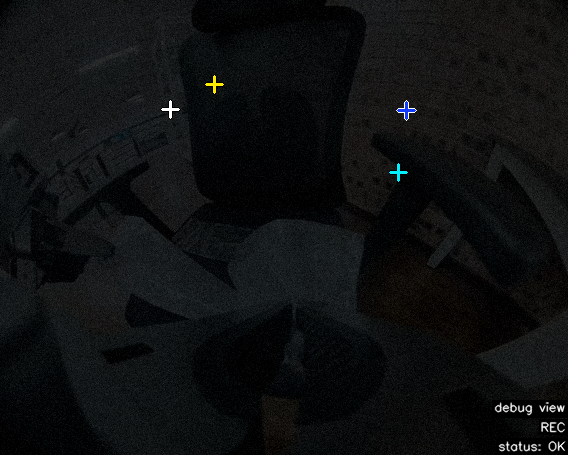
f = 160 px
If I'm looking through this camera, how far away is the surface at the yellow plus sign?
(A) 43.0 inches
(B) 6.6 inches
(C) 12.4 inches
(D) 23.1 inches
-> C
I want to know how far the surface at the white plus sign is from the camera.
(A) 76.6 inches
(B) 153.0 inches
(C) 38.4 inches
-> A
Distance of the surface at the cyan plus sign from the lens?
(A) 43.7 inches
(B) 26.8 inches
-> B
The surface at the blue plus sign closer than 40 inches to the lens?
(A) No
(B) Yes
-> B
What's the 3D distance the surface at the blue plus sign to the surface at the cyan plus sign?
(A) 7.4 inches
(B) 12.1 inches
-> B
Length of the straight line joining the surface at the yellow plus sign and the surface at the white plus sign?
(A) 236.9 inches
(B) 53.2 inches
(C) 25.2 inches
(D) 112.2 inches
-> D
